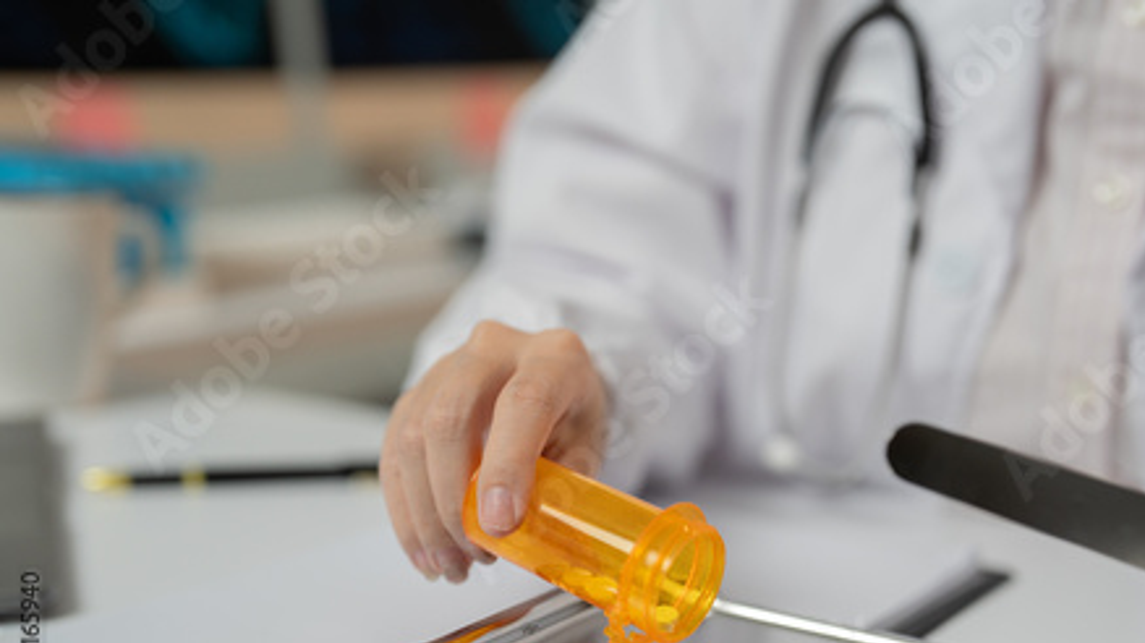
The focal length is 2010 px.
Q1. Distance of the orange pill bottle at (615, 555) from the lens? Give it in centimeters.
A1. Close to 57.3cm.

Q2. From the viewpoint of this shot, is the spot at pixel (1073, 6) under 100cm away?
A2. yes

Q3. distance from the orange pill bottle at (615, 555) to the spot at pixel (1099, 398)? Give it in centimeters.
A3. That's roughly 33.1cm.

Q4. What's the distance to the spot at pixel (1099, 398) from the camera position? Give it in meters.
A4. Approximately 0.836m.

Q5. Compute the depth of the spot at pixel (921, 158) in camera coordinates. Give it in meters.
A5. That's 0.857m.

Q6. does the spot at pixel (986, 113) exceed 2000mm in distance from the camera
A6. no

